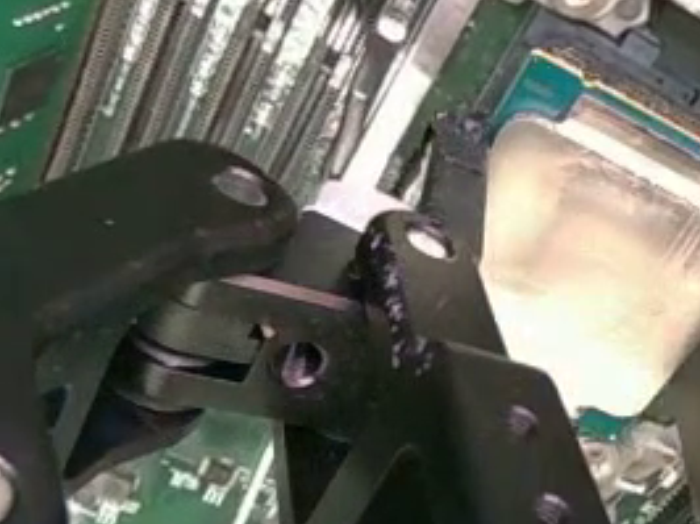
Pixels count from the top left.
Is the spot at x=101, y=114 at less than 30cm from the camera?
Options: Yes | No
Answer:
Yes
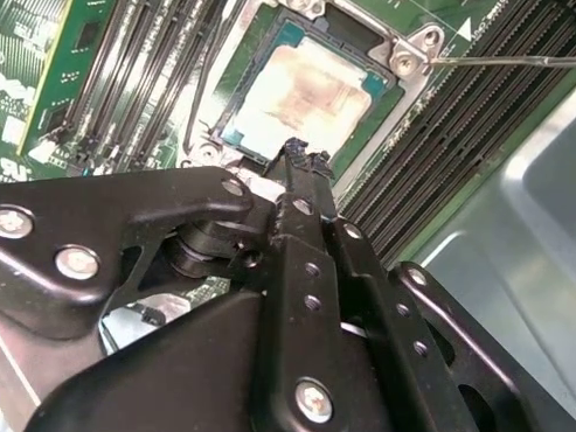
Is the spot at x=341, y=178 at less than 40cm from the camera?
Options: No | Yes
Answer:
Yes
